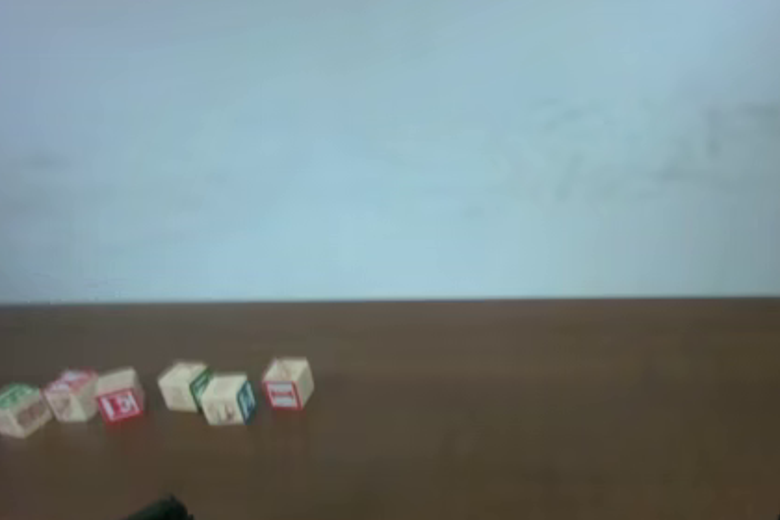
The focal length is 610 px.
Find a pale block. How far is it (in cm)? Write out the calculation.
Pixel: (15, 407)
Edges: (4, 389), (32, 431)
Size in pixels = √((32 − 4)² + (431 − 389)²) = 50 px
Actual size ≈ 4.3 cm
Distance = focal length × actual size ÷ size in pixels = 610 × 4.3 ÷ 50 = 52.5 cm
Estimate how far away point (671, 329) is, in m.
0.588
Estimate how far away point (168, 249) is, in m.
0.684
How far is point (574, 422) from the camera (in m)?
0.477
